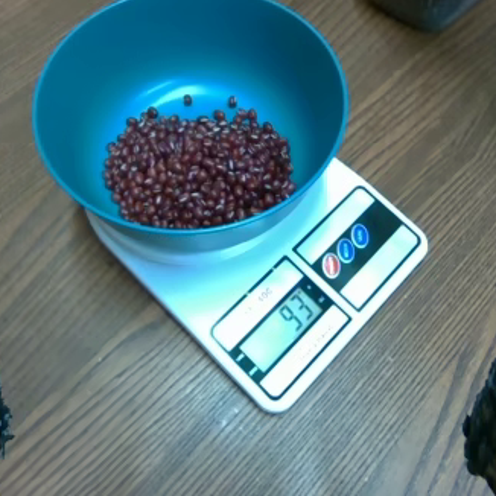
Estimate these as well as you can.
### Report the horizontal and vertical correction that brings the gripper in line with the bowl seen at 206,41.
Left by 27 millimeters, up by 36 millimeters

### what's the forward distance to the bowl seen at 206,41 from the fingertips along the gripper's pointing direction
274 millimeters

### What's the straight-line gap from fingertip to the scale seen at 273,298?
203 millimeters

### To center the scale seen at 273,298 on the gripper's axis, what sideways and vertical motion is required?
Right by 16 millimeters, down by 99 millimeters

